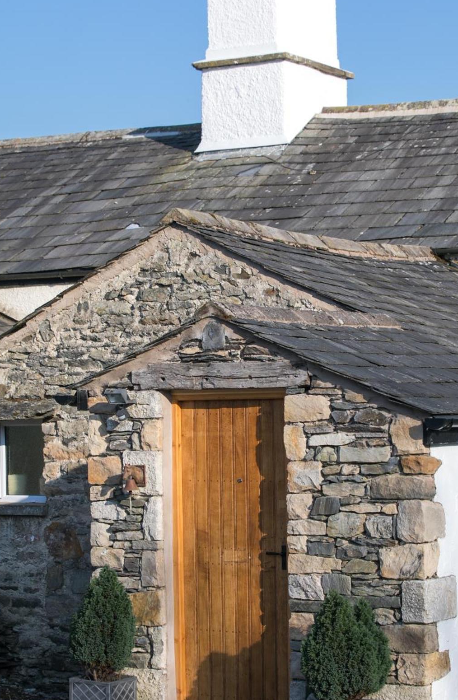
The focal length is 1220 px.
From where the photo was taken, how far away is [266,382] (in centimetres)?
775

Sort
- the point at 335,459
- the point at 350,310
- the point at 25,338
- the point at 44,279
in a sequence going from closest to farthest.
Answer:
the point at 335,459
the point at 350,310
the point at 25,338
the point at 44,279

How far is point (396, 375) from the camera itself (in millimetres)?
7748

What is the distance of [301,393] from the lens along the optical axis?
765 cm

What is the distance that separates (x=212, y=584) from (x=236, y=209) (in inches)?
296

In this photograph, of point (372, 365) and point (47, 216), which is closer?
point (372, 365)

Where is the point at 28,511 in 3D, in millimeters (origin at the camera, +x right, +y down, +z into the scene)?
(-1781, 1440, 10828)

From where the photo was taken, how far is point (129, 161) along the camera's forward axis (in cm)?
1736

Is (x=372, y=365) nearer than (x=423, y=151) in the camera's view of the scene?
Yes

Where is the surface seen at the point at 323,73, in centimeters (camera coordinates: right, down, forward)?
(139, -406, 1801)

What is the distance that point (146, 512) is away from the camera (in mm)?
8130

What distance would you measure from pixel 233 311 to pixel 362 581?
198 cm

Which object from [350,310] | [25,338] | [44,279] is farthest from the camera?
[44,279]

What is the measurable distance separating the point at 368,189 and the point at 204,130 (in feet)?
11.9

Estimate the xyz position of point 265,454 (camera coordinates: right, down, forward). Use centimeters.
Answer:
(24, 68, 801)

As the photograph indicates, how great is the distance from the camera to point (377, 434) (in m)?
7.37

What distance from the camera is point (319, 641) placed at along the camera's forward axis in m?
7.07

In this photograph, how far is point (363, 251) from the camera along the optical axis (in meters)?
12.0

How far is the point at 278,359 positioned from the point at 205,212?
363 cm

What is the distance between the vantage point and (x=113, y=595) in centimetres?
789

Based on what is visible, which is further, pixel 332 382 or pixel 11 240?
pixel 11 240

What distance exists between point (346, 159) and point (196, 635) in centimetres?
881

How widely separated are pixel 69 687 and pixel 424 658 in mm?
2606
